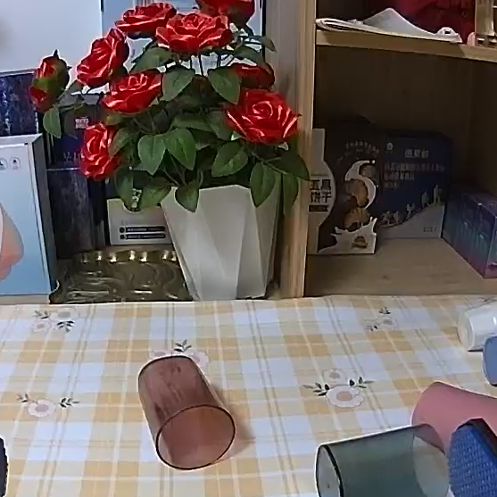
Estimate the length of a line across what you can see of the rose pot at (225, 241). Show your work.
Physical span ≈ 13.4 cm
Edge pixels: (174, 243), (273, 243)
Span in pixels = 273 − 174 = 99 px
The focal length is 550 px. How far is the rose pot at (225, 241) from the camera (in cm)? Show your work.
Distance from the camera = focal length × physical span ÷ span in pixels = 550 × 13.4 ÷ 99 = 74.4 cm
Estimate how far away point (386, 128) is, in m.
0.97
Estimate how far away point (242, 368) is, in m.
0.60
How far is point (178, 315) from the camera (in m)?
0.70
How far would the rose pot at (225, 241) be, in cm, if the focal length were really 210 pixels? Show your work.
Distance from the camera = focal length × physical span ÷ span in pixels = 210 × 13.4 ÷ 99 = 28.4 cm
